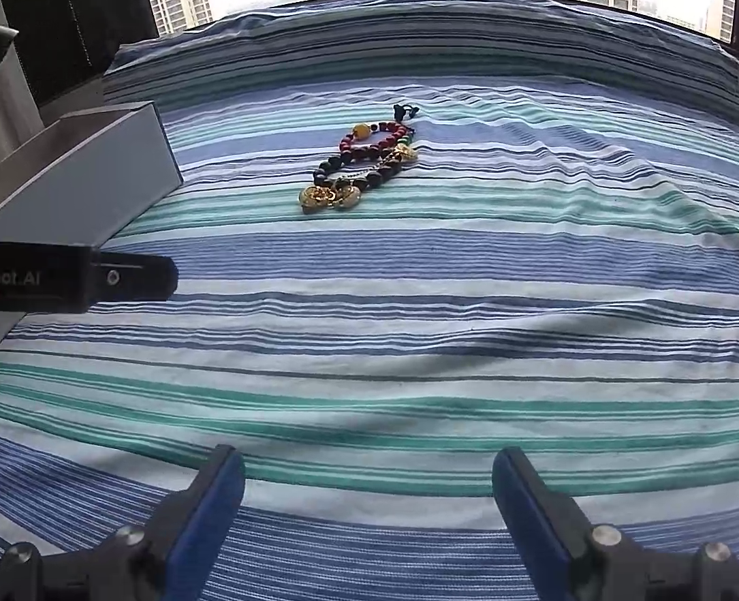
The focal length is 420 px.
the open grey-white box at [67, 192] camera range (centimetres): 29
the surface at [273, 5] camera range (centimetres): 68
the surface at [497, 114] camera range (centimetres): 43
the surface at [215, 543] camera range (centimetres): 8
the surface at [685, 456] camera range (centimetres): 15
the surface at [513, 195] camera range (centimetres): 31
